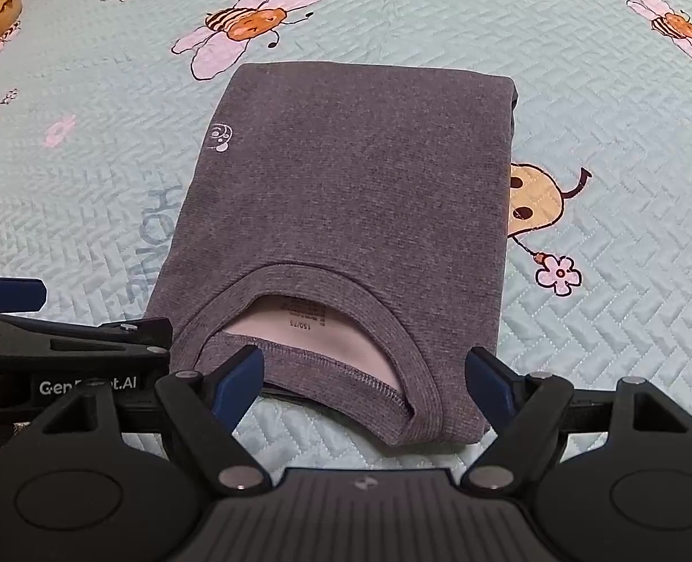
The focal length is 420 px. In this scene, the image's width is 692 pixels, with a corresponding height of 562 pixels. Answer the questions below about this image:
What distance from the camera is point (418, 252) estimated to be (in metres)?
0.238

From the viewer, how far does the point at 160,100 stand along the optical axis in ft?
1.243

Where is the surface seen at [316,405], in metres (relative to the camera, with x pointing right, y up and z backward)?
(-0.018, -0.076, -0.252)

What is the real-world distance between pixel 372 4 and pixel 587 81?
23.6cm

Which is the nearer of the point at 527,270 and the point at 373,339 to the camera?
the point at 373,339

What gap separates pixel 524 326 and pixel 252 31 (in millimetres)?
397

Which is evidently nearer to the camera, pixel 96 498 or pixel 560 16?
pixel 96 498

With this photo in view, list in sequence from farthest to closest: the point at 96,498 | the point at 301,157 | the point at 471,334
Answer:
the point at 301,157 > the point at 471,334 > the point at 96,498

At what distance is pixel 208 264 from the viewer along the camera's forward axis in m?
0.266

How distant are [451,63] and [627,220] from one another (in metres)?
0.206

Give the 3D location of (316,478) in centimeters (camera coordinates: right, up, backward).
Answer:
(-0.5, -3.1, -6.1)

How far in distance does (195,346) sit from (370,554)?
0.744 feet

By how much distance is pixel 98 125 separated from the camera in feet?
1.260

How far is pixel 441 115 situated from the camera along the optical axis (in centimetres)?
25.5

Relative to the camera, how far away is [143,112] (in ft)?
1.236

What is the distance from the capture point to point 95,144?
0.373m

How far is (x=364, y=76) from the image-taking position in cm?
27.6

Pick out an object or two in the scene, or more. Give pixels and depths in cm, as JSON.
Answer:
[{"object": "mint quilted bedspread", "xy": [623, 121], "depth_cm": 29.4}]
